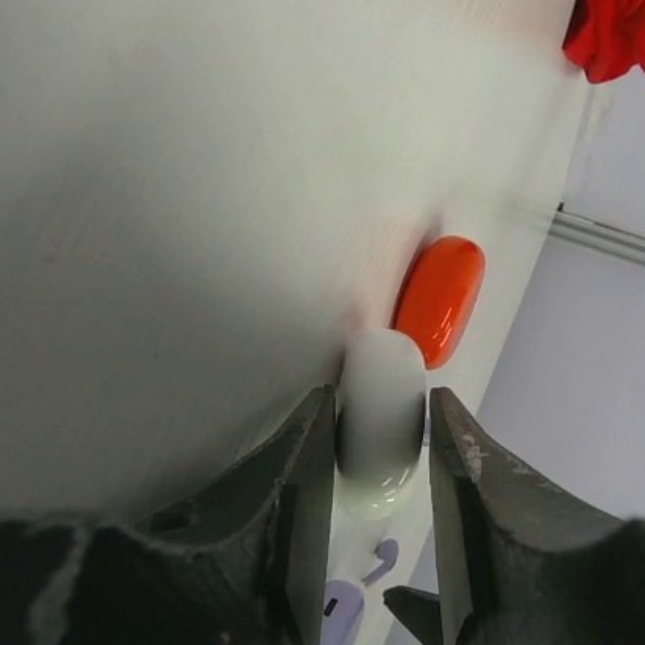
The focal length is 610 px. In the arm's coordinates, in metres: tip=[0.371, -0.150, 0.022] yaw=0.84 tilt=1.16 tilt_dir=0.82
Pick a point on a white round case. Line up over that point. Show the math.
White round case: at (381, 416)
Spot straight below the gripper: (318, 375)
Offset right in the picture ≈ -0.009 m (measured in the arm's xy plane; from this camera angle, the point appears right of the landing spot)
Offset up in the picture ≈ 0.010 m (measured in the arm's xy plane; from this camera angle, the point appears below the landing spot)
Picture right, in the arm's axes = (cos(yaw), sin(yaw)) = (cos(0.84), sin(0.84)) = (0.667, 0.745)
Picture up, in the arm's axes = (-sin(yaw), cos(yaw)) = (-0.745, 0.667)
Move = offset right * picture right + offset up * picture up = -0.009 * (0.667, 0.745) + 0.010 * (-0.745, 0.667) = (-0.013, 0.000) m
Goal = tip + move = (0.371, -0.150) + (-0.013, 0.000) = (0.358, -0.150) m
Distance to move = sqrt((-0.013)^2 + 0.000^2) = 0.013 m
Lined up before moving (within 0.02 m)? 0.013 < 0.02, so yes
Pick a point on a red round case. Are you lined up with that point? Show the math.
Red round case: at (439, 299)
Spot straight below the gripper: (318, 375)
Offset right in the picture ≈ 0.054 m
Offset up in the picture ≈ -0.023 m (measured in the arm's xy plane; from this camera angle, the point appears above the landing spot)
Picture right, in the arm's axes = (cos(yaw), sin(yaw)) = (cos(0.84), sin(0.84)) = (0.667, 0.745)
Picture up, in the arm's axes = (-sin(yaw), cos(yaw)) = (-0.745, 0.667)
Move = offset right * picture right + offset up * picture up = 0.054 * (0.667, 0.745) + (-0.023) * (-0.745, 0.667) = (0.053, 0.025) m
Goal = tip + move = (0.371, -0.150) + (0.053, 0.025) = (0.424, -0.125) m
Distance to move = sqrt(0.053^2 + 0.025^2) = 0.059 m
Lined up (within 0.02 m)? 0.059 >= 0.02, so no
